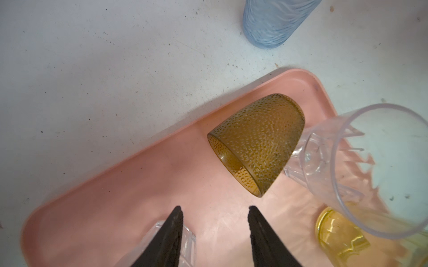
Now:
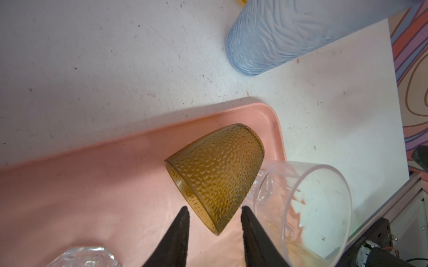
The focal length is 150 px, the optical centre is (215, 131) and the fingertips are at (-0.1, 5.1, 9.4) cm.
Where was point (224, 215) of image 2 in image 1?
[268, 176]
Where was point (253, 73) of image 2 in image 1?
[276, 42]
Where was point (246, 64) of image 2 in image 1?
[266, 36]
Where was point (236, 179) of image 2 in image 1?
[277, 142]
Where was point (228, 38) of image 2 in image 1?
[243, 20]
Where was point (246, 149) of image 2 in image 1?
[280, 112]
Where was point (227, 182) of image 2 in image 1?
[267, 145]
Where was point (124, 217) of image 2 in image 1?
[189, 196]
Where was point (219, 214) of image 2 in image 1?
[264, 177]
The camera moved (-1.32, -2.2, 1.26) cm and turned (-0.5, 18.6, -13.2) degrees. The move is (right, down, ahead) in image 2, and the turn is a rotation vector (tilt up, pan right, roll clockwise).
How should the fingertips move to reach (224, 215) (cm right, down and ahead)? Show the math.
In image 1: (268, 176)
Lens distortion: small
Corrected for the turn = (268, 176) rotated by (0.5, -18.6, 13.2) degrees = (207, 177)
Disparity in y = 177 − 215 = -38 px
Pixels from centre = 177 − 131 = 46 px
Depth = (focal length × move down − pixels from centre × move ahead) ÷ disparity = (150 × (-2.2) − 46 × 1.26) ÷ (-38) = (-330 − 57.96) ÷ (-38) = -387.96 ÷ (-38) = 10.2 cm
Right of the camera ≈ 0.6 cm
Down from the camera ≈ 5.3 cm
From the fingertips = (right, down, depth) − fingertips = (0.6, 5.3, 10.2) − (-0.1, 5.1, 9.4) = (0.7, 0.2, 0.8) cm
Between the fingers? maybe
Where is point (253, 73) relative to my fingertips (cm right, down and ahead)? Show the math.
In image 1: (276, 42)
Lens distortion: small, but non-square pixels can throw off triangulation
Depth ≈ 18.7 cm
Right of the camera ≈ 4.7 cm
Down from the camera ≈ -6.8 cm
From the fingertips = (right, down, depth) − fingertips = (4.7, -6.8, 18.7) − (-0.1, 5.1, 9.4) = (4.8, -11.9, 9.3) cm
Between the fingers? no
